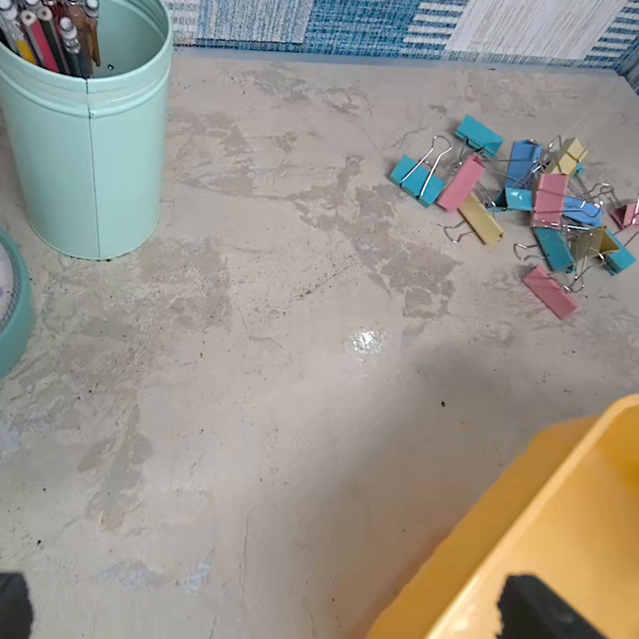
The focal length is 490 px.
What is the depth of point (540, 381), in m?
0.433
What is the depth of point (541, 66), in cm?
72.6
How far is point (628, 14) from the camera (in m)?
0.696
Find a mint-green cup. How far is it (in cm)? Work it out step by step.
Position in the image: (84, 128)
Opposite edges: (7, 128), (167, 88)
Span in pixels = sqrt((167 - 7)^2 + (128 - 88)^2) = 165 px
Real span: about 9.8 cm
Depth = focal length * real span / span in pixels = 490 * 9.8 / 165 = 29.1 cm
